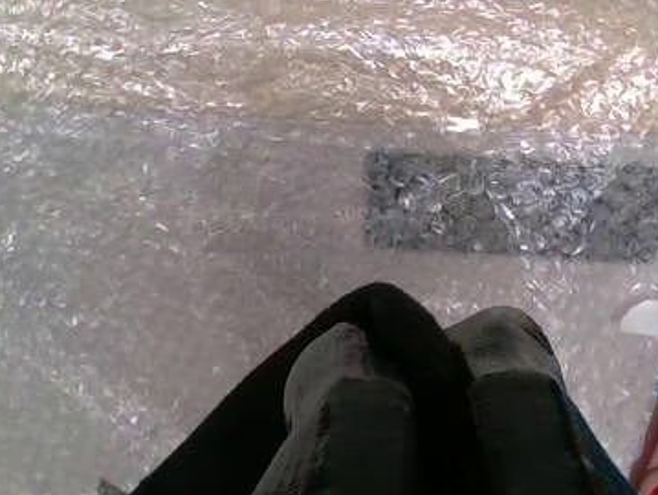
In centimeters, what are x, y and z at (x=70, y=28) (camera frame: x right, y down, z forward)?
(-11.5, -9.7, 33.6)

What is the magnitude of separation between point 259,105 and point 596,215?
0.524 ft

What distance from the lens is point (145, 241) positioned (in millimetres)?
356

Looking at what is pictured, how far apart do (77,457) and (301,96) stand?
23.9 centimetres

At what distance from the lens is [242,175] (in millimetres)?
340

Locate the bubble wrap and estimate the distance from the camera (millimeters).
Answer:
(231,142), 335 millimeters

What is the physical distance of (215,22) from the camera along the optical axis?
1.073 feet

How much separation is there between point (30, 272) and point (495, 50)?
0.248 metres

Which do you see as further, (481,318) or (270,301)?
(270,301)

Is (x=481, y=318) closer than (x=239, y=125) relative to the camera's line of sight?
Yes

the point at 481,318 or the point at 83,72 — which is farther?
the point at 83,72

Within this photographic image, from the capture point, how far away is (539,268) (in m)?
0.344

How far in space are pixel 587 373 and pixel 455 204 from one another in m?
0.112

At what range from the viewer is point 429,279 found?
0.350m

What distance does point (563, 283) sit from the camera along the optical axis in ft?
1.136

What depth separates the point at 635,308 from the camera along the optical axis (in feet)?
1.147

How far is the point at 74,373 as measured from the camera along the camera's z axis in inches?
15.38

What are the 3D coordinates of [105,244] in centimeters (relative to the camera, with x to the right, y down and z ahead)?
(-10.8, -0.1, 36.0)
